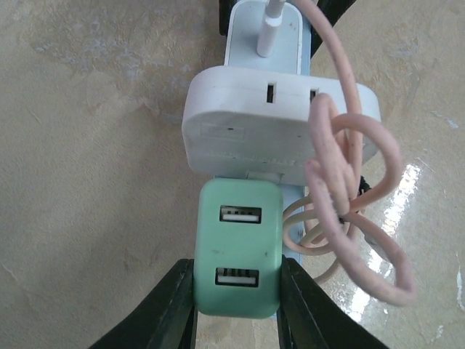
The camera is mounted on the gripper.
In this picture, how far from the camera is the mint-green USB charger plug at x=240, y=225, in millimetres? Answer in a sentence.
From the lens, the mint-green USB charger plug at x=240, y=225 is about 85 mm away.
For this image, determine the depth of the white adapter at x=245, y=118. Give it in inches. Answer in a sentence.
The white adapter at x=245, y=118 sits 3.2 in from the camera.
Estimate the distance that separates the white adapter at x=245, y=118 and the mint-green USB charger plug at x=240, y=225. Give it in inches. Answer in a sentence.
The white adapter at x=245, y=118 and the mint-green USB charger plug at x=240, y=225 sit about 1.2 in from each other.
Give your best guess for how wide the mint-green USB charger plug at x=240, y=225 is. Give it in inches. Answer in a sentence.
Width-wise, the mint-green USB charger plug at x=240, y=225 comes in at 1.0 in.
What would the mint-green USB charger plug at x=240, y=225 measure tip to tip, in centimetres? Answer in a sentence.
Measured end to end, the mint-green USB charger plug at x=240, y=225 is approximately 4.0 cm.
